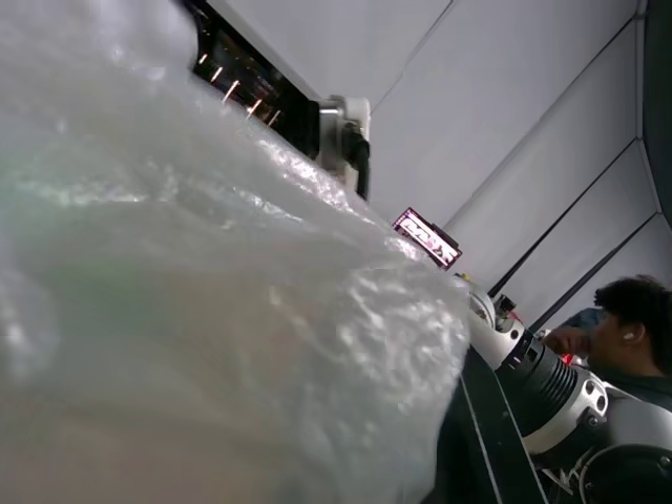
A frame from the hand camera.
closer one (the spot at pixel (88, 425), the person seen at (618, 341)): the spot at pixel (88, 425)
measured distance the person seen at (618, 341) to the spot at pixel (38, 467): 1216 millimeters
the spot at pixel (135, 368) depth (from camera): 51 millimeters
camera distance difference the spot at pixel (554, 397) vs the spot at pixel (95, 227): 170 millimeters
